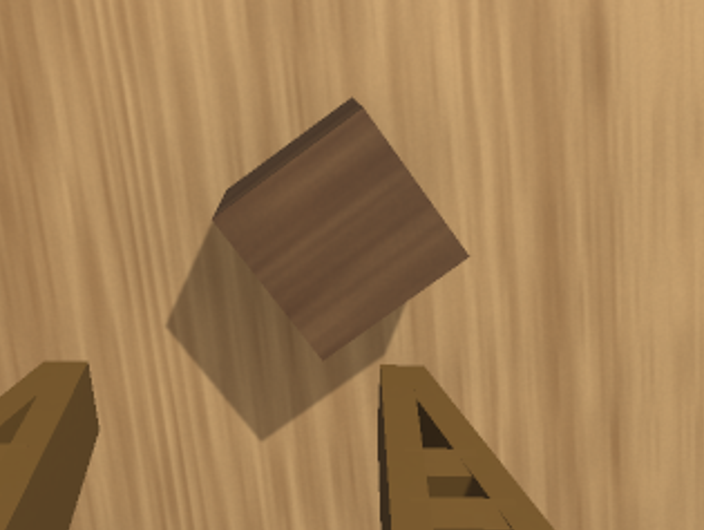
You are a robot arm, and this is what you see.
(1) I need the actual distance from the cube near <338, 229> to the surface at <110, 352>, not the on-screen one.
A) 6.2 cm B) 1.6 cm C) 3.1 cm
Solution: A) 6.2 cm
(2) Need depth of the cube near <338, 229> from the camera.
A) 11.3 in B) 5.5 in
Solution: B) 5.5 in
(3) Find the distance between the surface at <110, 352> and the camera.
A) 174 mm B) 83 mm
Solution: A) 174 mm
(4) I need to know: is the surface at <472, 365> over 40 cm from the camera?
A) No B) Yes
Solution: A) No
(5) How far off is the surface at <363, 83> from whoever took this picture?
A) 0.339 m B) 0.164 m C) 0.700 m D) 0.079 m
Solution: B) 0.164 m
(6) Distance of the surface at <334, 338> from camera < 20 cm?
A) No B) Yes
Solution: B) Yes
